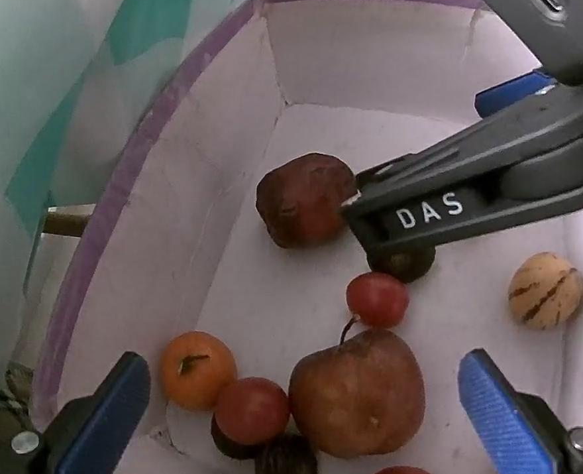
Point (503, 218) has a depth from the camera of 3 inches.
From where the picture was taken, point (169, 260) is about 9 inches away.
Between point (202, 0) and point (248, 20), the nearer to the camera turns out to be point (202, 0).
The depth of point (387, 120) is 12 inches.
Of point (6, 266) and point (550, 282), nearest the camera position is point (6, 266).
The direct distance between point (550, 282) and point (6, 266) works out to 10 inches.
